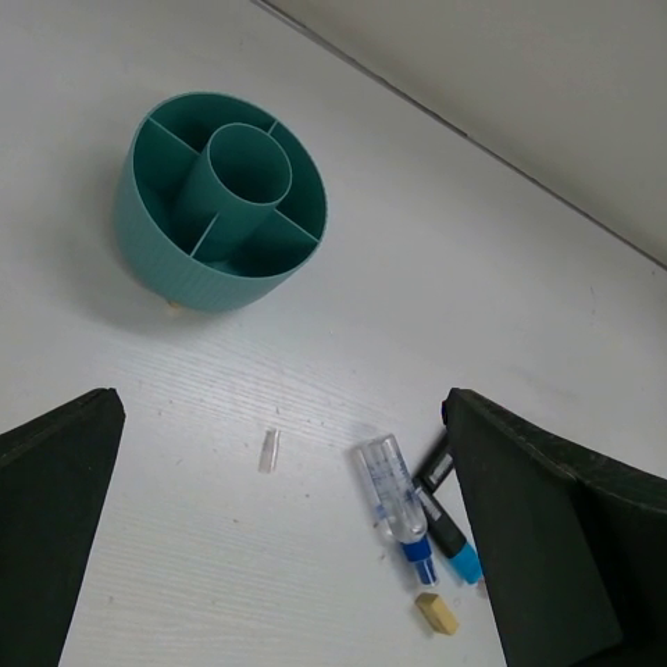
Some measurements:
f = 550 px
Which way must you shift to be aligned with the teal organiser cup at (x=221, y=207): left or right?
left
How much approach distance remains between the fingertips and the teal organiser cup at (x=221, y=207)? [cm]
21.6
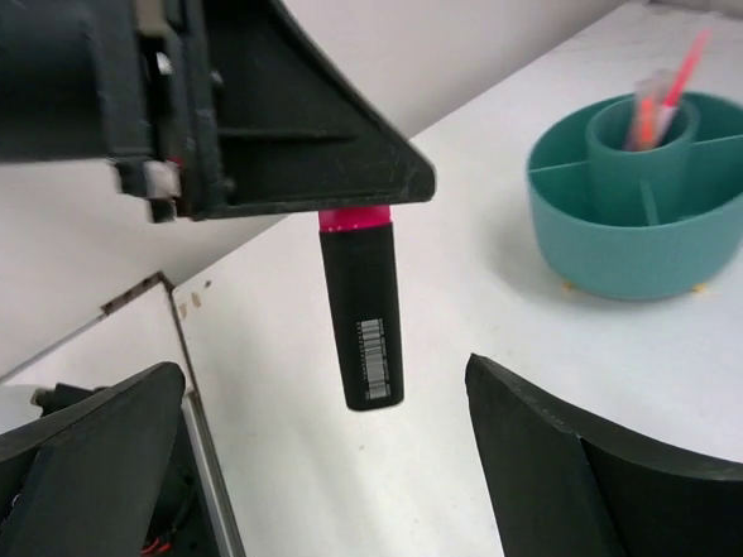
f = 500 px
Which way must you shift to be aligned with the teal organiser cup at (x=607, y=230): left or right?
right
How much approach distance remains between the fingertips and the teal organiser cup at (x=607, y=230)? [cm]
15.9
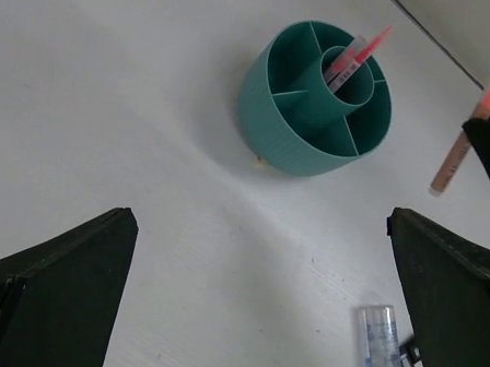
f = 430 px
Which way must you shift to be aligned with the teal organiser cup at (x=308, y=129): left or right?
right
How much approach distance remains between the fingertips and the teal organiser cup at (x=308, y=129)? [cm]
23.1
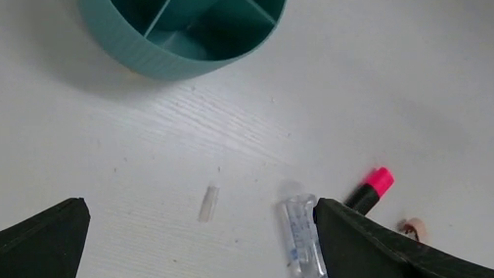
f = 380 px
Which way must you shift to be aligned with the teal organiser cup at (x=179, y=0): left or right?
left
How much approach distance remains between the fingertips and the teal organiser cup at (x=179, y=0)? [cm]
16.8
